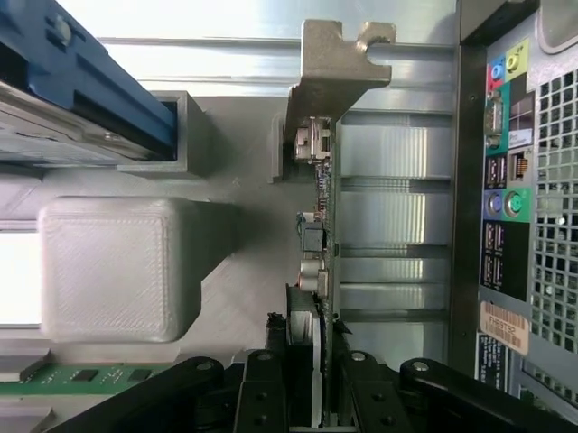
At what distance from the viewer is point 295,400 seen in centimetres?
11.6

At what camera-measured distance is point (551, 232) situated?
149 mm

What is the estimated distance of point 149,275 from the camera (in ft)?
0.22

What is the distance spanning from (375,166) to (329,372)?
0.435ft

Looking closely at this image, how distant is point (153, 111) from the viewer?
142 millimetres

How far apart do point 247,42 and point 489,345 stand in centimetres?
22.5

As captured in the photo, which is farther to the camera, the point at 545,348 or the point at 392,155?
the point at 392,155

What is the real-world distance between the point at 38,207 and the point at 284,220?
0.464 ft

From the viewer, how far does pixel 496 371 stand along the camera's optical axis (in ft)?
0.66

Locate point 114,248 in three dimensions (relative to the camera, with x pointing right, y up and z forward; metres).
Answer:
(-0.032, -0.005, 0.066)

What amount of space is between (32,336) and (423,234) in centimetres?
22.9

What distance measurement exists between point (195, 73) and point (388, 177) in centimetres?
13.0

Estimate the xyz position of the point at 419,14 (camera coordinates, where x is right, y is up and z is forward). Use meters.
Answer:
(0.078, 0.122, 0.209)

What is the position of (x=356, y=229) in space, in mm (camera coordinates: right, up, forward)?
(41, -5, 214)

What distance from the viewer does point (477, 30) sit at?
0.593ft

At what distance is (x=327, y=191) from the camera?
0.413 ft

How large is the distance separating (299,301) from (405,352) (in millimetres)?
118

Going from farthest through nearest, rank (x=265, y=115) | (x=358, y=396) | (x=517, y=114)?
(x=265, y=115) > (x=517, y=114) > (x=358, y=396)

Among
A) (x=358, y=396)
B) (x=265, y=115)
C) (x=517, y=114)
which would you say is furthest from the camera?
(x=265, y=115)

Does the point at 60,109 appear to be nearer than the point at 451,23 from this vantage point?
Yes

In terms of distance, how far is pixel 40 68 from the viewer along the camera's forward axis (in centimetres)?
7.4

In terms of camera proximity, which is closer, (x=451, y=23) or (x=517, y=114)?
(x=517, y=114)

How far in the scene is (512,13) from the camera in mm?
164
